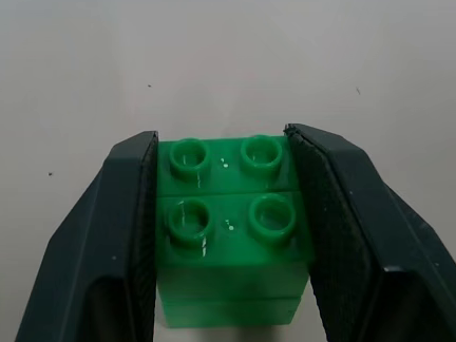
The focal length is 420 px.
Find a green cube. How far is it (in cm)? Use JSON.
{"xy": [232, 230], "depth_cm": 8.3}
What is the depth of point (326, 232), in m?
0.07
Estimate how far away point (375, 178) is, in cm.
7.0
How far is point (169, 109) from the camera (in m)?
0.15
